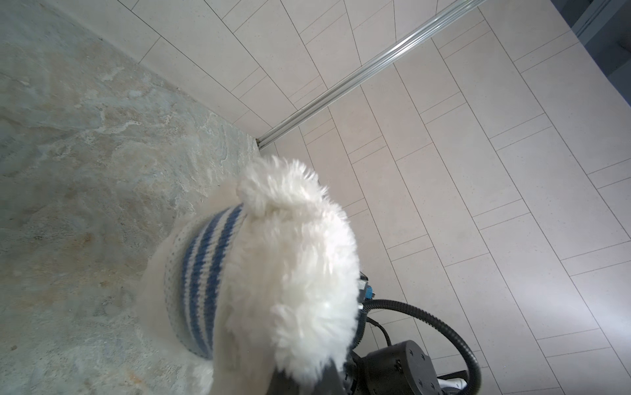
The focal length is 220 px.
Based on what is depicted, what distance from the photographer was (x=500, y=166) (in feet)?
2.016

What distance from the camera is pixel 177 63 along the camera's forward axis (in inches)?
21.71

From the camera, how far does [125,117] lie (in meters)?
0.416

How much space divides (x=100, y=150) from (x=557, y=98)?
1.033 meters

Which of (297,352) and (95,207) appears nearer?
(297,352)

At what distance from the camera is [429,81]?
705mm

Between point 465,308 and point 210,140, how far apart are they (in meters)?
0.840

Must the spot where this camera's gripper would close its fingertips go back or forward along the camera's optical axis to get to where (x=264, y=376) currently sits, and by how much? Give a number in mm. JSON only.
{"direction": "back", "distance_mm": 25}

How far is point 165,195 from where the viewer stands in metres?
0.428

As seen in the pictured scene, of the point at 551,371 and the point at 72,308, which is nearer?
the point at 72,308

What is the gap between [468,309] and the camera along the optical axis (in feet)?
2.012

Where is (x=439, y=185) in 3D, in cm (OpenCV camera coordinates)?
(41.3, -7.1, 67.0)

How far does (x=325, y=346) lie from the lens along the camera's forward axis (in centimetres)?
7.1

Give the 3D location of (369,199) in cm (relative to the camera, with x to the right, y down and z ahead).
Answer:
(22.2, -3.1, 74.7)

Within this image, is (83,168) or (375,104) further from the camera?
(375,104)

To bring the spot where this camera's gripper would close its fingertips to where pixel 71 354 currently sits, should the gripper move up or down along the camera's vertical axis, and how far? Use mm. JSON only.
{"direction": "down", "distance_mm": 99}

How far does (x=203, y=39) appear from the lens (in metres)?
0.525

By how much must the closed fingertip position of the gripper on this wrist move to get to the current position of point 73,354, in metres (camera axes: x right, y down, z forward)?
(-0.260, 0.100, 0.153)

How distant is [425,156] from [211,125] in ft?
2.169

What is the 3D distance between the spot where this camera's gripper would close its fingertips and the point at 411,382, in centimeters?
20.7

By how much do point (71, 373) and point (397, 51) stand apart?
3.288 feet

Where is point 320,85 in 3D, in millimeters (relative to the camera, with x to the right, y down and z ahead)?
(57, -412, 776)

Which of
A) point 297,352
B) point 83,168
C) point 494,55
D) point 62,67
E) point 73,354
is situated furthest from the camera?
point 494,55

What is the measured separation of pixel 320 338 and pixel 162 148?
52.1 centimetres

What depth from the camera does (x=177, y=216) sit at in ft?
1.422

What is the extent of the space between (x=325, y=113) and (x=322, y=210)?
0.821 m

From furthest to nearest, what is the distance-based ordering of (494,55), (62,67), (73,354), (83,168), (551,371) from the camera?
(494,55) → (551,371) → (62,67) → (83,168) → (73,354)
